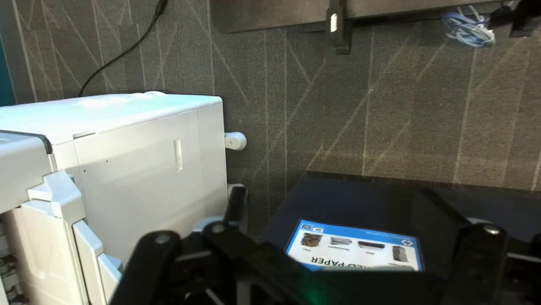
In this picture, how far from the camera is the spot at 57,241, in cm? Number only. 50.9
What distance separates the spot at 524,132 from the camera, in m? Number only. 0.984
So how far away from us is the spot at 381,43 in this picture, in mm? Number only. 1045
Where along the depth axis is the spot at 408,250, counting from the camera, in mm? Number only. 683
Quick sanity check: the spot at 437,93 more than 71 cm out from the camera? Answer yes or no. Yes.
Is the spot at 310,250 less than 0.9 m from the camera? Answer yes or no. Yes.
